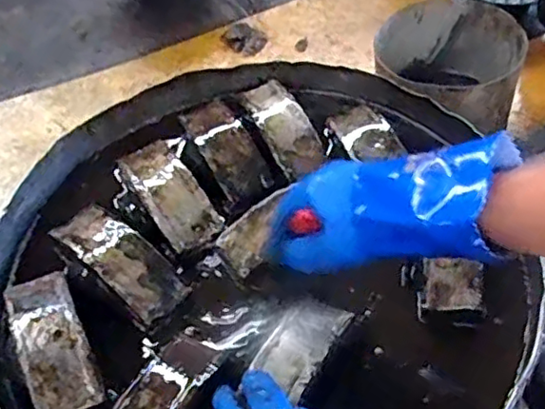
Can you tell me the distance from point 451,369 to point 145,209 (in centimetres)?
39.2

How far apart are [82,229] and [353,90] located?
378 mm

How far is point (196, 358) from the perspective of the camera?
60.5 centimetres

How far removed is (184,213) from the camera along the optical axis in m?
0.688

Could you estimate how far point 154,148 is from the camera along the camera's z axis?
2.488 ft

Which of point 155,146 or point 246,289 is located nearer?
point 246,289

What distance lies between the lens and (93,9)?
1631 mm

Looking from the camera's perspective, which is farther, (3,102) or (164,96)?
(3,102)

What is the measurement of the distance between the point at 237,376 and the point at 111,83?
102.7 cm

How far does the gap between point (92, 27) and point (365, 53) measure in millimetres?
669

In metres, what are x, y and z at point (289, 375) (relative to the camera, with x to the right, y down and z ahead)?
(0.016, 0.156, 0.544)

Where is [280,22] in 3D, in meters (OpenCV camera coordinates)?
(0.025, -0.442, 1.553)

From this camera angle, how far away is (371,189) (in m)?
0.448

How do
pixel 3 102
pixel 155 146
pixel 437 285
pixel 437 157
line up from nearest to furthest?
1. pixel 437 157
2. pixel 437 285
3. pixel 155 146
4. pixel 3 102

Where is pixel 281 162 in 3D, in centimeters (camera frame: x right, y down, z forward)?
(1.2, -4.8, 72.7)

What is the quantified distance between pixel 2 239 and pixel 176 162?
0.204 m

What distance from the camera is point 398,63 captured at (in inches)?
53.77

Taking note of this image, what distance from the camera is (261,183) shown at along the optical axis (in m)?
0.718

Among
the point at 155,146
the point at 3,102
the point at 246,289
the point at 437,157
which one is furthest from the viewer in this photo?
the point at 3,102

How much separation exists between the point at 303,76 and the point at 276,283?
12.18 inches

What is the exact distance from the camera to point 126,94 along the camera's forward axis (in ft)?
4.771

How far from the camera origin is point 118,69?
1492 mm

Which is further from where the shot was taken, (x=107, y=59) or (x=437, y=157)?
(x=107, y=59)
